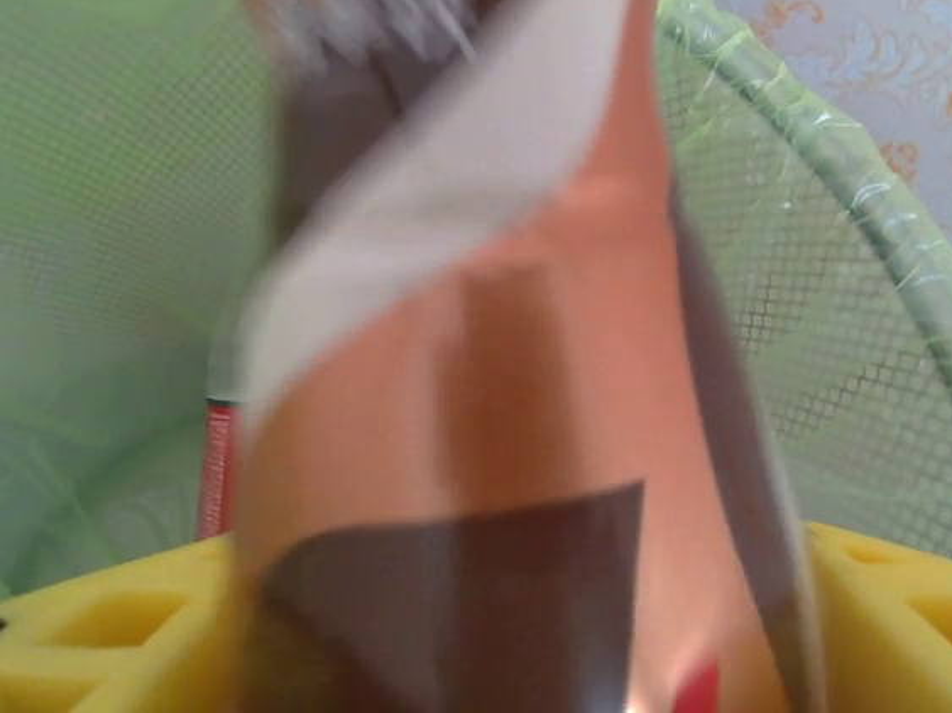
For the jaws to reach the seventh bottle at (x=508, y=409), they need to travel 0.4 cm to the left, 3.8 cm up and 2.0 cm back.
